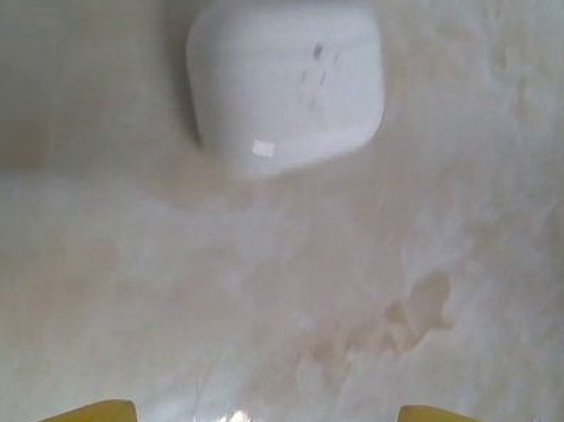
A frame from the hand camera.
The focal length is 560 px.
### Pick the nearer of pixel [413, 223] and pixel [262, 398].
Pixel [262, 398]

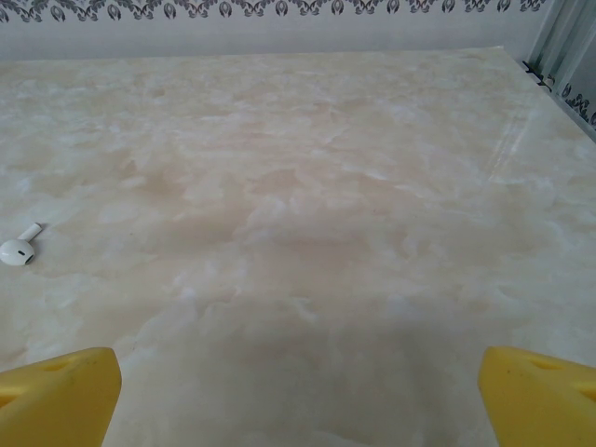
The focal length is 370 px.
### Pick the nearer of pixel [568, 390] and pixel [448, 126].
Pixel [568, 390]

